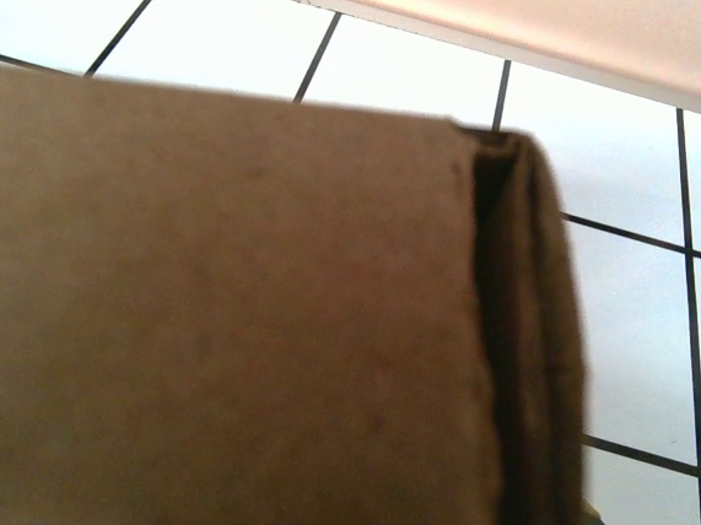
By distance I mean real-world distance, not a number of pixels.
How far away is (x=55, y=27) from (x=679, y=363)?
33.4 cm

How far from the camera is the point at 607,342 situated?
0.640 feet

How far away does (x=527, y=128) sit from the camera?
0.816ft

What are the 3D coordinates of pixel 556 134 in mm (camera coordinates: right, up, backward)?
(107, 66, -248)

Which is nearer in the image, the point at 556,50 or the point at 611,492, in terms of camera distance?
the point at 611,492

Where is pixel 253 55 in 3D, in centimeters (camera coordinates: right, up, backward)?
(-5.0, 10.8, -25.6)

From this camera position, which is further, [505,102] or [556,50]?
[556,50]

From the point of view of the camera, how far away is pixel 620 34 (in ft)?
0.900

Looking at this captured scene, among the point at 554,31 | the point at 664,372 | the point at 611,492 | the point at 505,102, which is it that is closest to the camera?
the point at 611,492

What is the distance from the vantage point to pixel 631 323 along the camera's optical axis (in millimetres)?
200

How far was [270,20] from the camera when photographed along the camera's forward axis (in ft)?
0.887

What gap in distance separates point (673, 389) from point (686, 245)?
0.242ft

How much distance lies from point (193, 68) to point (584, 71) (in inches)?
8.45

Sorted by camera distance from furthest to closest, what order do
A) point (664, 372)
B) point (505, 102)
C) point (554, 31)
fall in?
point (554, 31)
point (505, 102)
point (664, 372)

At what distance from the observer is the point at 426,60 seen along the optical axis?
26.5cm

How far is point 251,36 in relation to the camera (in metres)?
0.263

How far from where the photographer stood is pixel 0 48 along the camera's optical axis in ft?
0.798

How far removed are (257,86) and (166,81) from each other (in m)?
0.044

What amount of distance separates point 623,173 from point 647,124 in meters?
0.042

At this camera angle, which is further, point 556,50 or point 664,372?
point 556,50

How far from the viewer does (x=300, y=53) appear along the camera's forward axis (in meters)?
0.260

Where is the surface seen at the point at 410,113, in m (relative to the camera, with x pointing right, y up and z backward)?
(0.030, 0.073, -0.239)

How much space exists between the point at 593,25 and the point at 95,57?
27.0 cm
